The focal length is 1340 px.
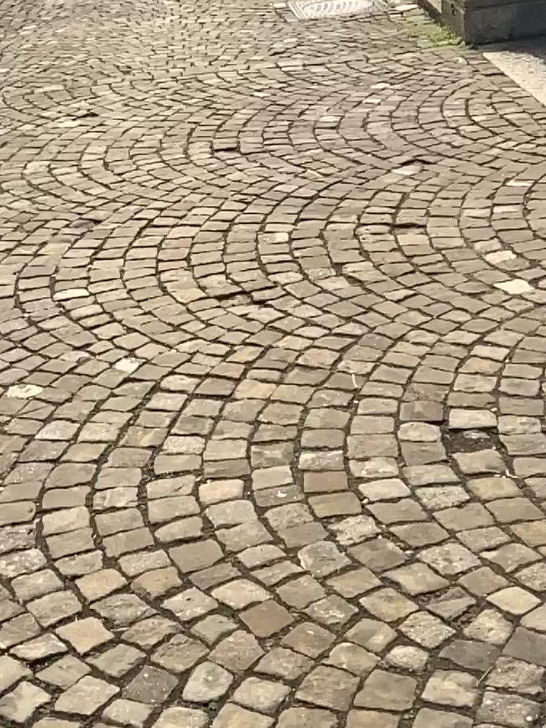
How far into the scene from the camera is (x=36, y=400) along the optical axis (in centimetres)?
342

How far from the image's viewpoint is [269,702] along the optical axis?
2260 millimetres

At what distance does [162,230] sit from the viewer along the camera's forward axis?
4.54 m

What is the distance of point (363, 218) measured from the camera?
444 cm

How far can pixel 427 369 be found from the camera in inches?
133

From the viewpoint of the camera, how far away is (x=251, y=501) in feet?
9.39

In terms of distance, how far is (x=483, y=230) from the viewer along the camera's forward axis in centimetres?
424

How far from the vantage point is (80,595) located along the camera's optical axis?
8.50 ft

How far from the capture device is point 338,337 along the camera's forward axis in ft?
11.8

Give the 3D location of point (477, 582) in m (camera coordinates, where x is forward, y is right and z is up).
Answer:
(2.53, 0.37, -0.39)
